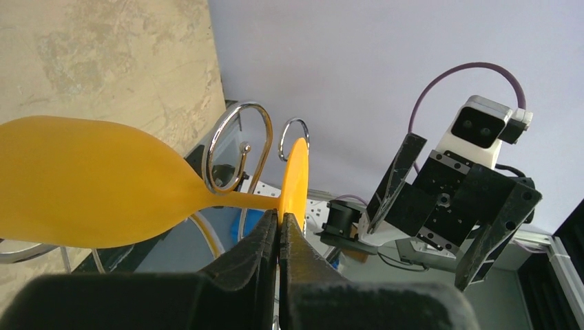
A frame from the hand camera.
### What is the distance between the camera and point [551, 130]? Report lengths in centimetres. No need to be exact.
65 cm

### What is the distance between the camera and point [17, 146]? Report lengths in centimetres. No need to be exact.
15 cm

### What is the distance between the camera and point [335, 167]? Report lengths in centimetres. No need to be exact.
89 cm

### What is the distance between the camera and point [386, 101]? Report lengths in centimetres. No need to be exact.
72 cm

